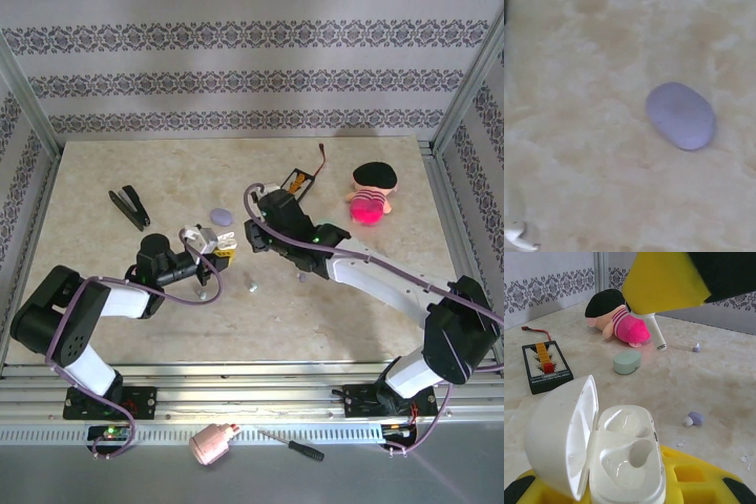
1. In three-dimensional space, how far apart are the lavender oval shell @ (680, 115) and the spot at (668, 115)?
Roughly 0.4 inches
2. Which one's nearer, the spot at (725, 9) or the lavender oval shell @ (680, 115)?
The lavender oval shell @ (680, 115)
3. which of the spot at (730, 135) and the spot at (643, 33) does the camera see from farther away
The spot at (643, 33)
4. What distance is there between the spot at (730, 135) and the spot at (520, 120)?
Roughly 7.6 inches
